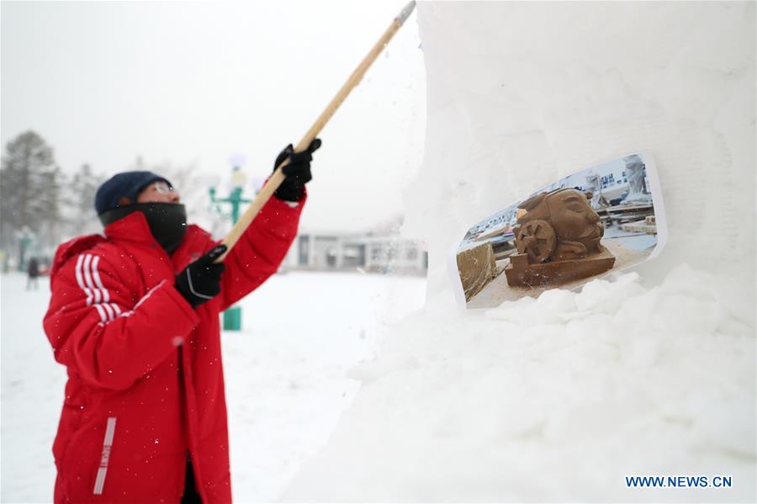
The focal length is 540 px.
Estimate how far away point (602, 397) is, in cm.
93.4
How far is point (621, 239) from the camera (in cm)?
120.0
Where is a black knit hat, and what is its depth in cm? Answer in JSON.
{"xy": [123, 189], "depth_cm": 158.9}
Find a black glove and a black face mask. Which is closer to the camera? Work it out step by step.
Black glove: pixel (201, 278), depth ~ 137.9 cm
Black face mask: pixel (156, 221), depth ~ 156.5 cm
Compare the depths: 137.9 < 156.5
Closer to the camera: black glove
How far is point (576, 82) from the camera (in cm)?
133.2
